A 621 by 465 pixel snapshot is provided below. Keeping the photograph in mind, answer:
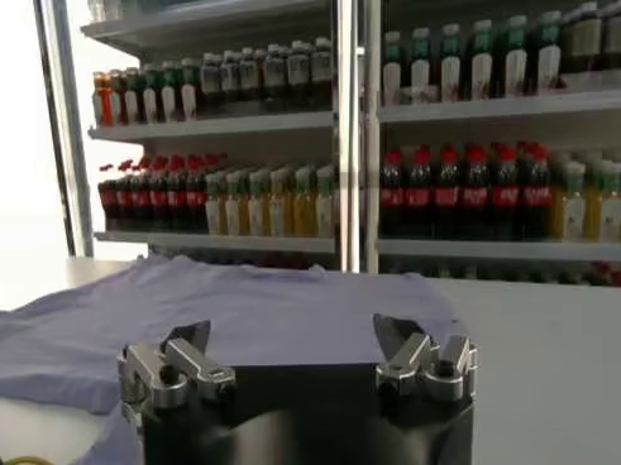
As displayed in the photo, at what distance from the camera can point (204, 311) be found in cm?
46.2

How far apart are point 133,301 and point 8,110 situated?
201.9 centimetres

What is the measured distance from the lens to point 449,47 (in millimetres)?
717

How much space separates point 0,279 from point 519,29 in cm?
87.9

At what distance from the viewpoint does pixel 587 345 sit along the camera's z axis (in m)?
0.39

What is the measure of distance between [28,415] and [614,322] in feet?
1.75

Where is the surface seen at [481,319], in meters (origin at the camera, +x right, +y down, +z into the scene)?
(0.173, 0.088, 0.438)

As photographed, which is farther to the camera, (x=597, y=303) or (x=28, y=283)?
(x=28, y=283)

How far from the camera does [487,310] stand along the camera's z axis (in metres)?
0.45

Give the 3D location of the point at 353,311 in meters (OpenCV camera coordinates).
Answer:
(0.046, 0.085, 0.457)

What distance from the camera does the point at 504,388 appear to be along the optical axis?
33.9 cm

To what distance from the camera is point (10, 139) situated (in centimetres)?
196.2

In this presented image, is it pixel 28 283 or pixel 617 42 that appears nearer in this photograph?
pixel 28 283

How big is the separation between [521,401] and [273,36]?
2.698 ft

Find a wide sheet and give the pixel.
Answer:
(165,329)

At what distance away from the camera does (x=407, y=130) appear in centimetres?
86.2

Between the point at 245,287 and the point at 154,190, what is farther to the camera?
the point at 154,190

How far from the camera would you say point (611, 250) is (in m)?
0.68
